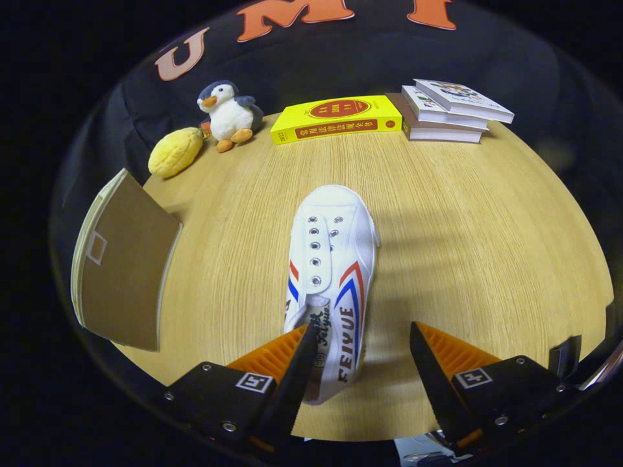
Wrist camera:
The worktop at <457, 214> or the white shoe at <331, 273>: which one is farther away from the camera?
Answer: worktop
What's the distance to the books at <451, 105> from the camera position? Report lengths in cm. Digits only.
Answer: 24.2
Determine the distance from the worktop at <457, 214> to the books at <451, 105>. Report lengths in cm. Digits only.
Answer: 23.6
